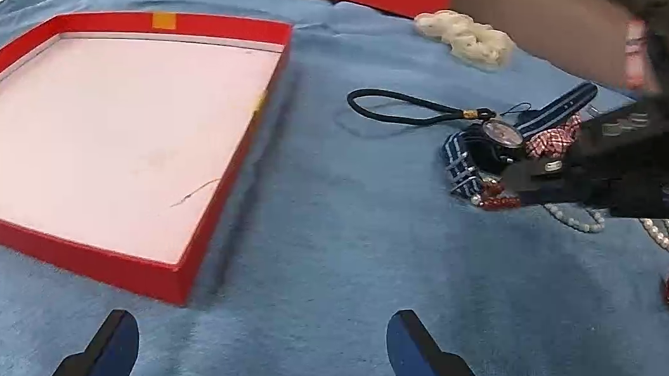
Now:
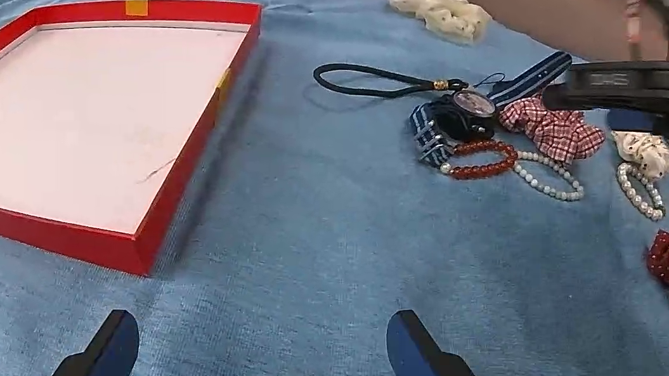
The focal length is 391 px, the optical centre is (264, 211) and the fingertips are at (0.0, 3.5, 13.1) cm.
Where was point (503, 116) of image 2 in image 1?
[530, 147]
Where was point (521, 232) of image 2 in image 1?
[546, 264]
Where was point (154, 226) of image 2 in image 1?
[194, 256]
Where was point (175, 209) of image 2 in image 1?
[212, 236]
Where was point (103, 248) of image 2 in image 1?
[140, 277]
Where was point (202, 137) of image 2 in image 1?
[239, 162]
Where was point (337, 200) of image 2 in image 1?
[370, 229]
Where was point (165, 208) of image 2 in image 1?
[204, 237]
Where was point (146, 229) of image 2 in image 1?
[188, 259]
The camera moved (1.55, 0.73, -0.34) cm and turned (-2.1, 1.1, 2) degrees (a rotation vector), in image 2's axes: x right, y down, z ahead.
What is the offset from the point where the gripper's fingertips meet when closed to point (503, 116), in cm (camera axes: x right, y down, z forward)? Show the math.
Same point in image 1: (530, 147)
Lens distortion: too large to triangulate
Depth ≈ 26.6 cm
Right of the camera ≈ 19.4 cm
Down from the camera ≈ -7.6 cm
Offset = (right, down, depth) − fingertips = (19.4, -7.6, 26.6) − (0.0, 3.5, 13.1) = (19.4, -11.1, 13.5) cm
Between the fingers? no
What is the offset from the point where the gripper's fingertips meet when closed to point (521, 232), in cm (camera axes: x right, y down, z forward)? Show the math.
Same point in image 1: (546, 264)
Lens distortion: too large to triangulate
Depth ≈ 20.1 cm
Right of the camera ≈ 15.7 cm
Down from the camera ≈ 1.3 cm
Offset = (right, down, depth) − fingertips = (15.7, 1.3, 20.1) − (0.0, 3.5, 13.1) = (15.7, -2.2, 7.0) cm
Between the fingers? no
